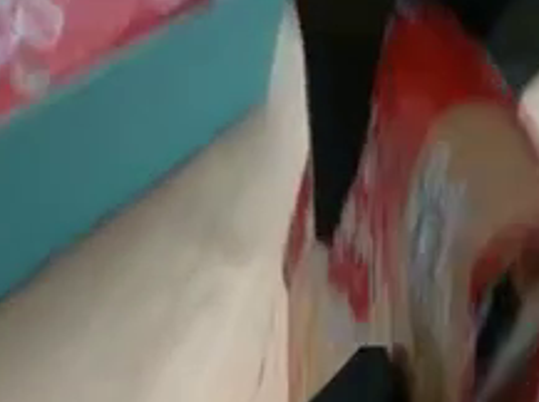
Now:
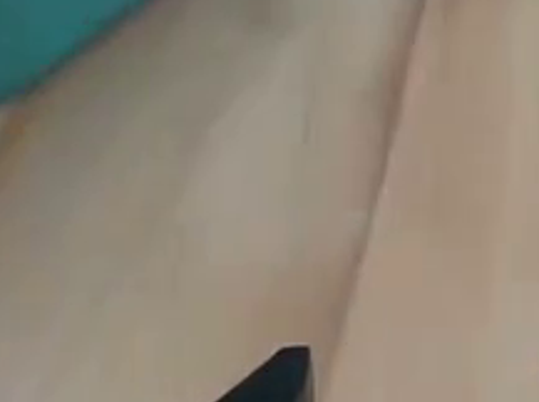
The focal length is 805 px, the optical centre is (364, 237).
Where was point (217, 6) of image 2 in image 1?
[175, 227]
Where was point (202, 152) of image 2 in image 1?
[147, 391]
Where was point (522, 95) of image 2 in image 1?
hidden
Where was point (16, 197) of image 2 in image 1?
out of view
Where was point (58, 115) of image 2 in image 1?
out of view
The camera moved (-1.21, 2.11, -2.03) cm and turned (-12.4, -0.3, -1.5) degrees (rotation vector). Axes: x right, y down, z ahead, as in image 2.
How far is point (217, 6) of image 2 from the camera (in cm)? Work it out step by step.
In image 1: (175, 227)
Lens distortion: small
Corrected for the turn = (175, 227) rotated by (12.4, 0.3, 1.5) degrees = (177, 45)
Disparity in x = 177 - 217 = -40 px
Pixels from centre = 177 - 364 = -187 px
Depth = (focal length · move right - pixels from centre · move ahead) / disparity = (805 · (-1.21) - (-187) · (-2.03)) / (-40) = (-974.05 - 379.61) / (-40) = -1353.66 / (-40) = 33.8 cm
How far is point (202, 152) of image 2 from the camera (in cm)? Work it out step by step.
In image 1: (147, 391)
Lens distortion: small
Corrected for the turn = (147, 391) rotated by (12.4, 0.3, 1.5) degrees = (153, 209)
Disparity in y = 209 - 152 = 57 px
Pixels from centre = 209 - 237 = -28 px
Depth = (focal length · move down - pixels from centre · move ahead) / disparity = (805 · 2.11 - (-28) · (-2.03)) / 57 = (1698.55 - 56.84) / 57 = 1641.71 / 57 = 28.8 cm
